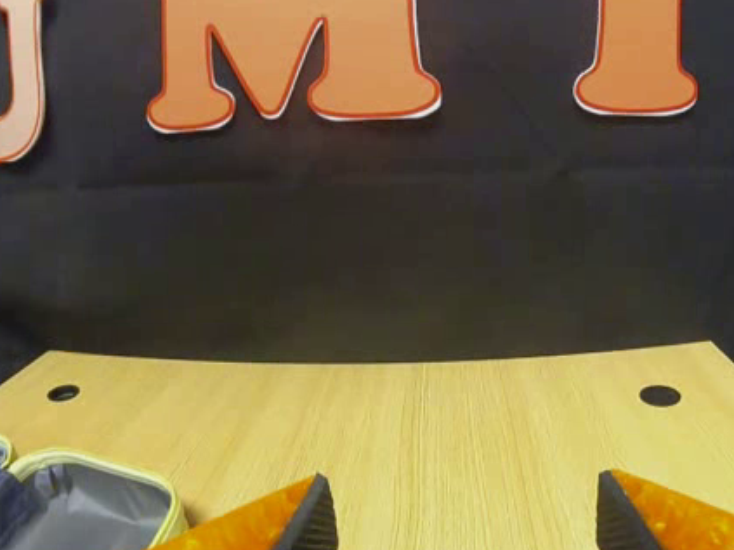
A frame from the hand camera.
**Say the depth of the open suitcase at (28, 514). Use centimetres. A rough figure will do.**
45

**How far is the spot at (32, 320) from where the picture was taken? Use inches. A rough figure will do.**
33

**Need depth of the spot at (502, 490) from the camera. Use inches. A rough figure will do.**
19

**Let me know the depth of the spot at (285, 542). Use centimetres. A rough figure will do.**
12

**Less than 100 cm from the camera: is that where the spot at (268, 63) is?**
Yes

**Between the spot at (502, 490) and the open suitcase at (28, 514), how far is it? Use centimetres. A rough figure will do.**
49

